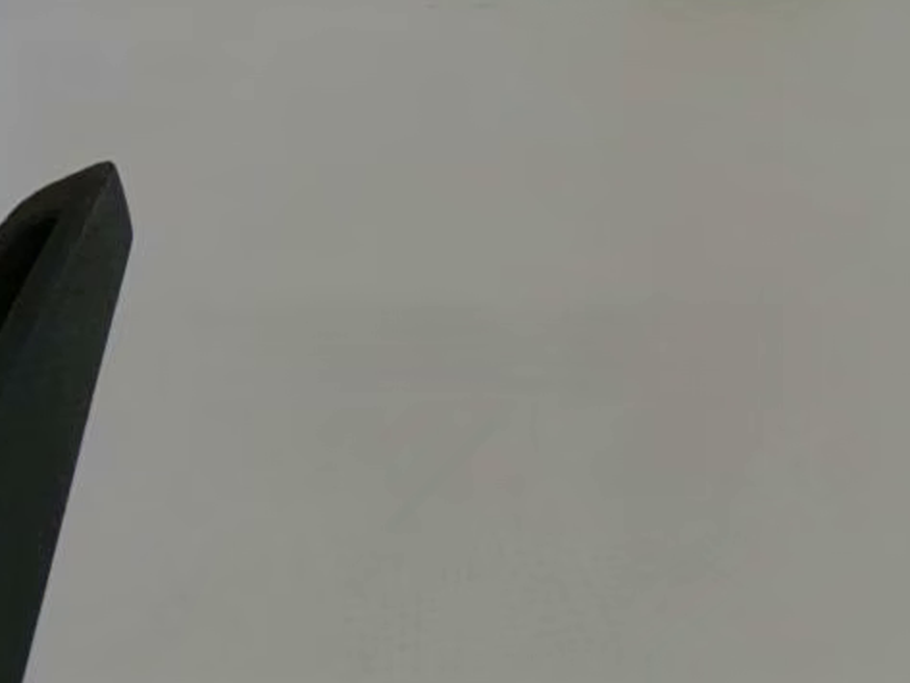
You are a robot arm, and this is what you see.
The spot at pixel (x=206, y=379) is 0.0 cm above the work surface.
